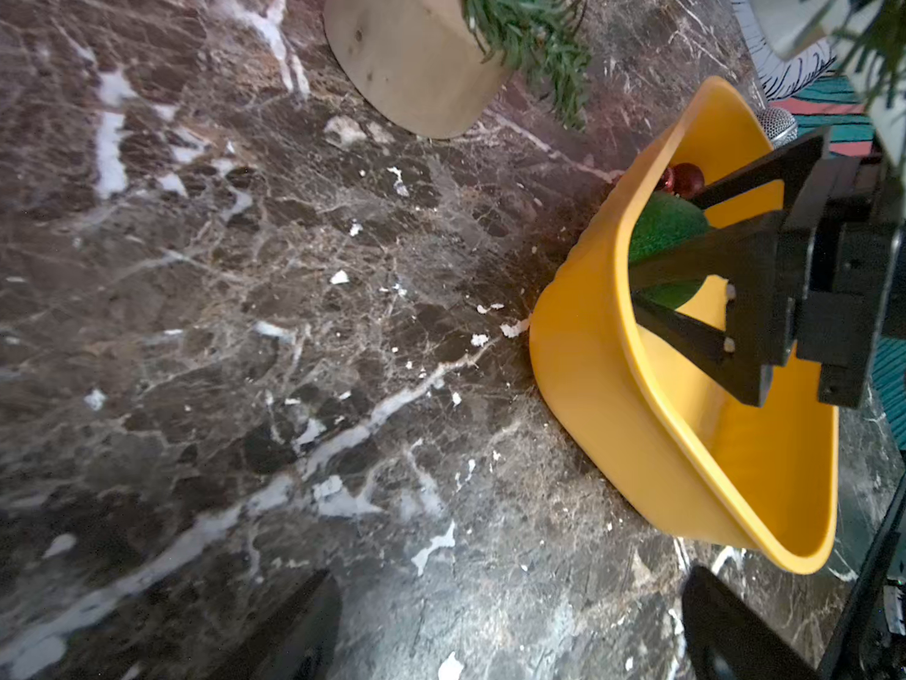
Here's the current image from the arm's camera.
| fingertip advance needed to reach the yellow tray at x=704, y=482 | 0.05 m |
| the yellow tray horizontal side vs hand | right |
